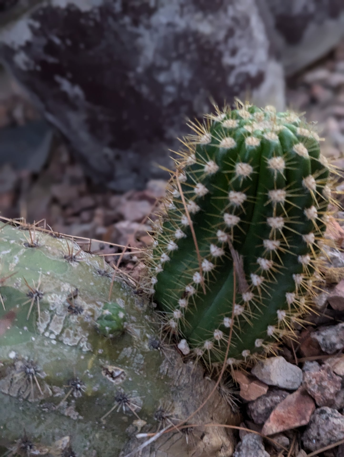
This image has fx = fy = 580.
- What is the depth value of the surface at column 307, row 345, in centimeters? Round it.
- Estimated at 31cm.
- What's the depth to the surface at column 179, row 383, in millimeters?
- Maybe 283mm.
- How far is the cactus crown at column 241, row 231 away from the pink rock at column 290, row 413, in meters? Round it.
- About 0.10m, straight-line.
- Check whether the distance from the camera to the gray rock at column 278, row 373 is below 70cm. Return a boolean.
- True
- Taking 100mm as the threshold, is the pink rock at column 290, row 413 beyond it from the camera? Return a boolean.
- True
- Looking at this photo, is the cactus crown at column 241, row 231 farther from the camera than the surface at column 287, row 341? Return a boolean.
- False
